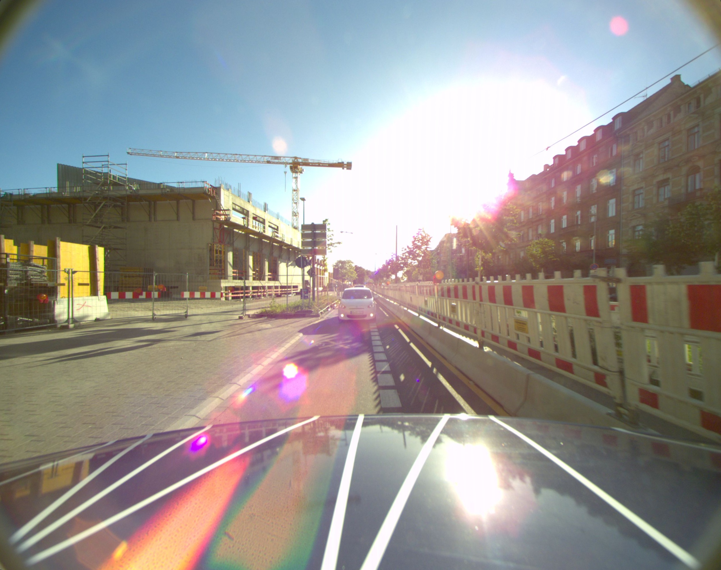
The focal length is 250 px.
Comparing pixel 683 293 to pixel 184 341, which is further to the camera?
pixel 683 293

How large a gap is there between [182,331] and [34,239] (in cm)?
3468

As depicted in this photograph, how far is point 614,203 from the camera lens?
97.7ft

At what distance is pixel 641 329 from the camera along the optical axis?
1549mm

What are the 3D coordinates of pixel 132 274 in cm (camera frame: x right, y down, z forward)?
(-2022, -120, 2234)

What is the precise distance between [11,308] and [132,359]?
22.0ft

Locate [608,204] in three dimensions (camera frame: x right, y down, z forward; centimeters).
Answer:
(2972, -1006, 3055)

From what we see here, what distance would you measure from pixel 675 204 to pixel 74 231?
5869cm

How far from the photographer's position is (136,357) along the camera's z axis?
583cm

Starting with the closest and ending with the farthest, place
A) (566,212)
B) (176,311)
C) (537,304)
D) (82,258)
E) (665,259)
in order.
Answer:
(537,304) < (82,258) < (176,311) < (665,259) < (566,212)

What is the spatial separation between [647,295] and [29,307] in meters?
34.7

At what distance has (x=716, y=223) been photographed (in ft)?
33.2

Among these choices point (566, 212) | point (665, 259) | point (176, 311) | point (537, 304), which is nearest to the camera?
point (537, 304)

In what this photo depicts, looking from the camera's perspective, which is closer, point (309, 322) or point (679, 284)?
point (309, 322)

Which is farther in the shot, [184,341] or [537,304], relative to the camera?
[184,341]

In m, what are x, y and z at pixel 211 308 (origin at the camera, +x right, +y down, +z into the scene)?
(-10.92, 1.48, 18.43)

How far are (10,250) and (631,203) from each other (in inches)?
1854

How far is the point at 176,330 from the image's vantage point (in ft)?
29.9

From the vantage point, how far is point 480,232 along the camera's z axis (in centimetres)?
1026

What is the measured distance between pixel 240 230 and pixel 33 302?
63.5 feet

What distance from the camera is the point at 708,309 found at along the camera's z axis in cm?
996

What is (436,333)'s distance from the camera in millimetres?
6197

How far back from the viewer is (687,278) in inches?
909
